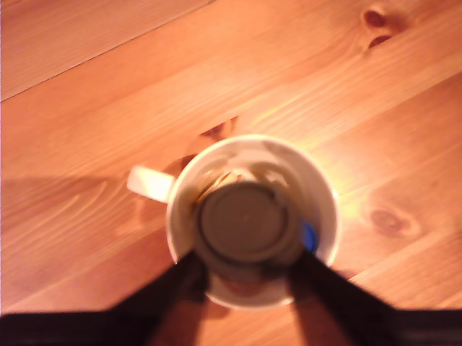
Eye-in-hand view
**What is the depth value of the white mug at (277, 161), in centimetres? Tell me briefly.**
The white mug at (277, 161) sits 17.0 cm from the camera.

